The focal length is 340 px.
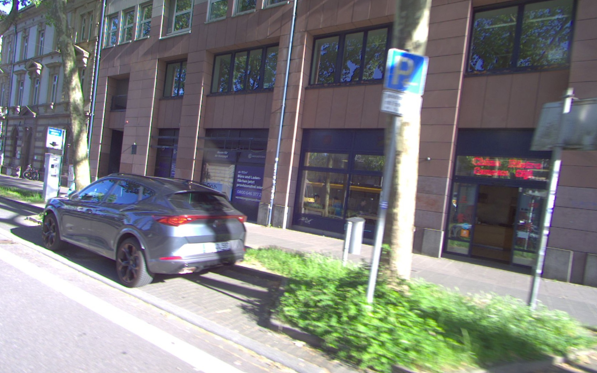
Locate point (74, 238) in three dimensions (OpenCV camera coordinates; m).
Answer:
(-3.72, 0.83, 5.60)

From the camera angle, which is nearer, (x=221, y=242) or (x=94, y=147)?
(x=221, y=242)

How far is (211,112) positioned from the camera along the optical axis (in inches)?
646

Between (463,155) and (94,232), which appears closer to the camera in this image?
(94,232)

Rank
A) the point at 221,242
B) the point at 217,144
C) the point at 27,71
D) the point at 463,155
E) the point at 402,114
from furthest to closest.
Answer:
the point at 27,71 → the point at 217,144 → the point at 463,155 → the point at 221,242 → the point at 402,114

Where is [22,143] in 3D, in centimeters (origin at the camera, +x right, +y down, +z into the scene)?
(-2253, -333, 2771)

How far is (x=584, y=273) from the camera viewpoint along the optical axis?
330 inches

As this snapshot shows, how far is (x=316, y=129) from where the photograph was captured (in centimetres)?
1344

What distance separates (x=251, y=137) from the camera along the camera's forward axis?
15.3 metres

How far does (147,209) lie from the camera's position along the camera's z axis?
465 centimetres

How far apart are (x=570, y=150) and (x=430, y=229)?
18.5ft

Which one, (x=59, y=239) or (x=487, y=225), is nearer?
(x=59, y=239)

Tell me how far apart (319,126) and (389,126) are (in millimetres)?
9014

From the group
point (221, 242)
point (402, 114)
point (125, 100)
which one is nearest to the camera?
point (402, 114)

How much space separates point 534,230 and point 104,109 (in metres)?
22.5

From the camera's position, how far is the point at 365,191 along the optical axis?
68.6ft

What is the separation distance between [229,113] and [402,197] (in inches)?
503

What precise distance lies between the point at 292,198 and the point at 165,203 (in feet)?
29.4

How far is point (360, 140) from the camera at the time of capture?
12444 millimetres

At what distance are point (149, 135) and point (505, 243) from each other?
58.0ft

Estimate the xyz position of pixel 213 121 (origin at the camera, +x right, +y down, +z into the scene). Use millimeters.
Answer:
(-4035, -2960, 16298)

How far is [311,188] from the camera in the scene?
15.6 meters

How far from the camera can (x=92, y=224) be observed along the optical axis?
5321 millimetres
